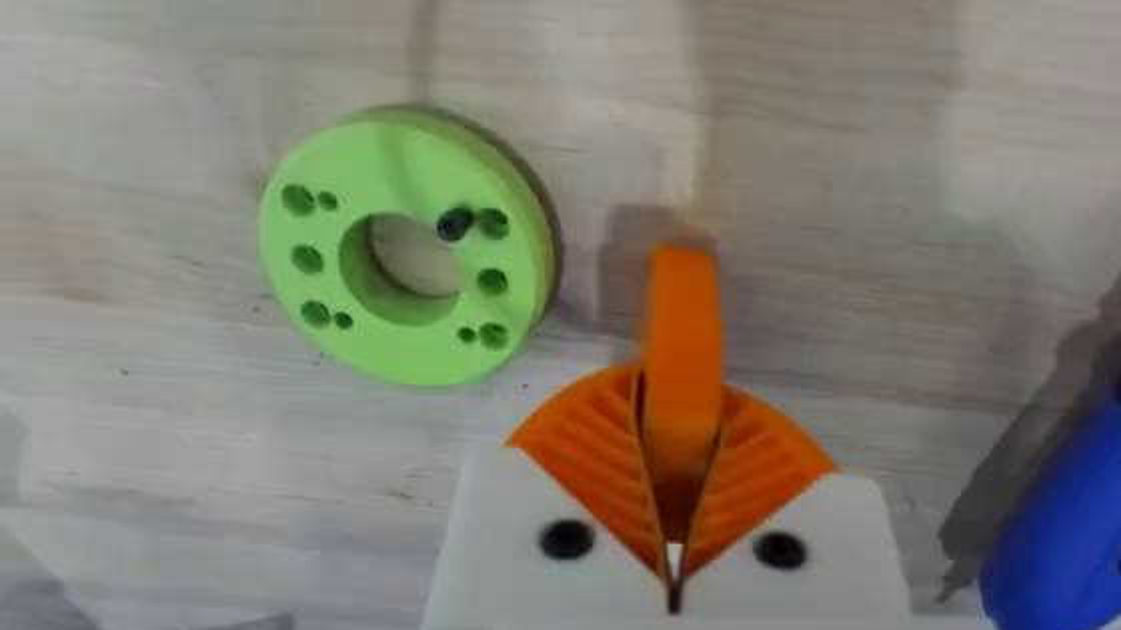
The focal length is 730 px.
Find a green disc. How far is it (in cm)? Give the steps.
Location: (393, 163)
Edge pixels: (272, 178), (541, 312)
Size in pixels = √((541 − 272)² + (312 − 178)²) = 301 px
True size ≈ 8.6 cm
Depth = focal length × true size / size in pixels = 730 × 8.6 / 301 = 20.9 cm
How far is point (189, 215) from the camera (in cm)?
24.1
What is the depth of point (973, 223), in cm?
22.4
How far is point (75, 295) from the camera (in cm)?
26.0
